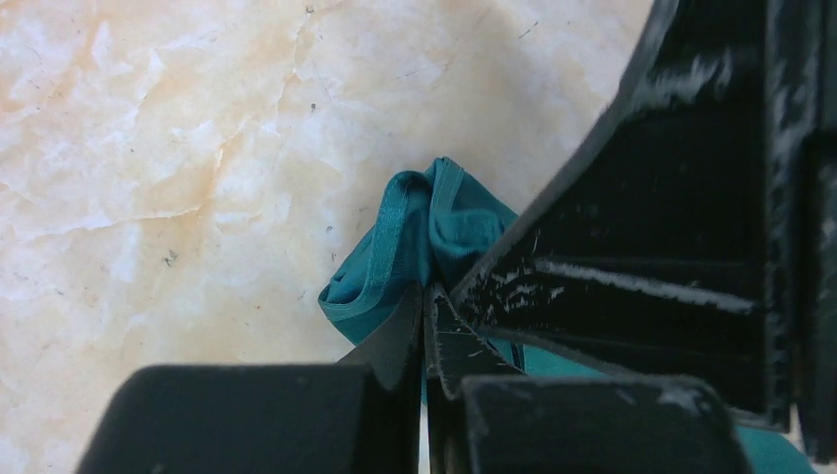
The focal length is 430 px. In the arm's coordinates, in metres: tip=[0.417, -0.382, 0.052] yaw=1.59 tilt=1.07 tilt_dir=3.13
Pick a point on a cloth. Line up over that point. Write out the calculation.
Cloth: at (443, 219)
Where the gripper would land: (422, 297)
Gap right in the image ≈ 0.005 m
Gap up in the image ≈ 0.024 m
Image right, in the arm's axes = (cos(yaw), sin(yaw)) = (cos(1.59), sin(1.59)) = (-0.019, 1.000)
Image up, in the arm's axes = (-sin(yaw), cos(yaw)) = (-1.000, -0.019)
Move = gap right × image right + gap up × image up = 0.005 × (-0.019, 1.000) + 0.024 × (-1.000, -0.019) = (-0.024, 0.005) m
Target = tip + move = (0.417, -0.382) + (-0.024, 0.005) = (0.393, -0.377) m
Length of the move = √((-0.024)² + 0.005²) = 0.025 m
Lined up already (within 0.02 m)? 0.025 ≥ 0.02, so no
